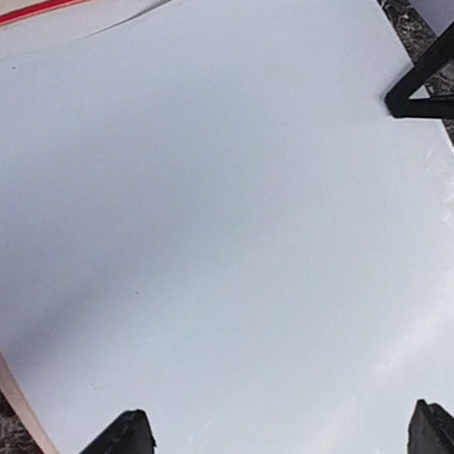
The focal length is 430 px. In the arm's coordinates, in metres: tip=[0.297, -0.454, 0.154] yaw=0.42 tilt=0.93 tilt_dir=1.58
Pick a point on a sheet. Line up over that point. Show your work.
Sheet: at (206, 238)
Going straight down, the gripper lands at: (163, 403)
Gap right in the picture ≈ 0.021 m
Gap up in the picture ≈ 0.091 m
Picture right, in the arm's axes = (cos(yaw), sin(yaw)) = (cos(0.42), sin(0.42)) = (0.913, 0.408)
Picture up, in the arm's axes = (-sin(yaw), cos(yaw)) = (-0.408, 0.913)
Move = gap right × picture right + gap up × picture up = 0.021 × (0.913, 0.408) + 0.091 × (-0.408, 0.913) = (-0.018, 0.092) m
New position = tip + move = (0.297, -0.454) + (-0.018, 0.092) = (0.279, -0.362) m
Length of the move = √((-0.018)² + 0.092²) = 0.094 m
Lined up already (within 0.02 m)? 0.094 ≥ 0.02, so no
